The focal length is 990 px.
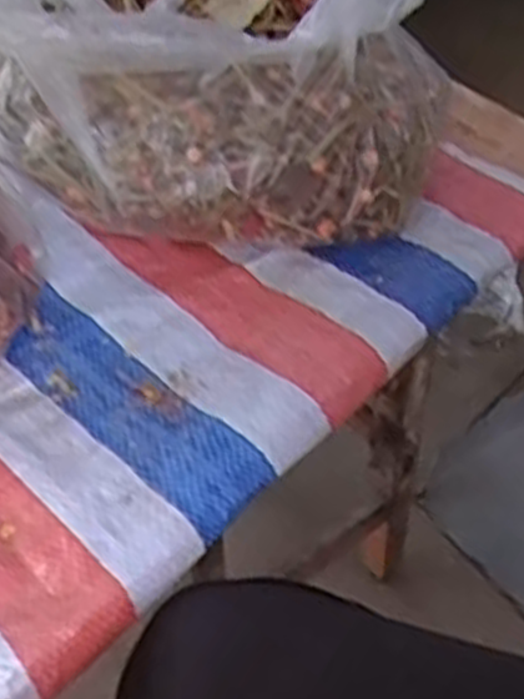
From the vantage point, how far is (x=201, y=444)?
1.870 feet

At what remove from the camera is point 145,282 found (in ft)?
2.193

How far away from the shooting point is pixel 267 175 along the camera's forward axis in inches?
24.42

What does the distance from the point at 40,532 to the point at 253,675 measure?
14.0 centimetres

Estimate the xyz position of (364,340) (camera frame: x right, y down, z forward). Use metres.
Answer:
(0.064, -0.006, 0.617)

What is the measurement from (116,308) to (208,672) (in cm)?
25.1

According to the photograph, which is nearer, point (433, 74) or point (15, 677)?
point (15, 677)

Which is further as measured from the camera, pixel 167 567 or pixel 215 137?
pixel 215 137

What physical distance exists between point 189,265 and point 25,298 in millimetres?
111

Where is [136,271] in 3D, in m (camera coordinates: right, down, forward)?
(-0.084, -0.053, 0.675)

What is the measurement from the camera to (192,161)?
62.4 cm

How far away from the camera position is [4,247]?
2.084 feet

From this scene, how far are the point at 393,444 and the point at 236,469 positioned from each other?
35.8 cm

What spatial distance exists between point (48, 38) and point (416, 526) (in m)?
0.678

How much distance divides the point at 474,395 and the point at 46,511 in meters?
0.784

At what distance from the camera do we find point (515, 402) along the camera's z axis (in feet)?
3.808

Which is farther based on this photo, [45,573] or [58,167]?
[58,167]

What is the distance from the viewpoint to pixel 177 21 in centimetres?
61.0

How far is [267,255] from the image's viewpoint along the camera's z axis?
0.683m

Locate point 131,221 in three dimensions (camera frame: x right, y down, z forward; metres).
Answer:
(-0.085, -0.084, 0.655)

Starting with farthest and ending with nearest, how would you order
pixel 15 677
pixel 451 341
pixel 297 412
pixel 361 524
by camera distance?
pixel 451 341
pixel 361 524
pixel 297 412
pixel 15 677

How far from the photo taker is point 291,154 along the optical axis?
0.626 metres

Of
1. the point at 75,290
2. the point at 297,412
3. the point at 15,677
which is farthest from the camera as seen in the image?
the point at 75,290
